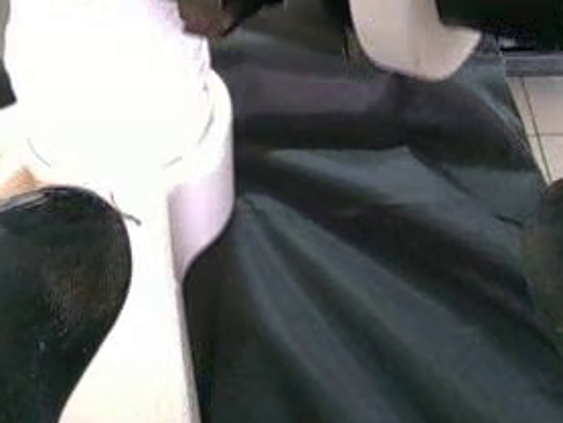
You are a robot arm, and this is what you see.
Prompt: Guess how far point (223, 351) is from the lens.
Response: 30 cm

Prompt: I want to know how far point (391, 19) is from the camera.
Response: 11 cm

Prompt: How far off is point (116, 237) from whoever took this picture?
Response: 10 cm

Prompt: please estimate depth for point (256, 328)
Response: 30 cm

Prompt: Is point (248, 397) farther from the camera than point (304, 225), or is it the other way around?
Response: Point (304, 225)

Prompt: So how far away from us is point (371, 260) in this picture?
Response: 33 cm

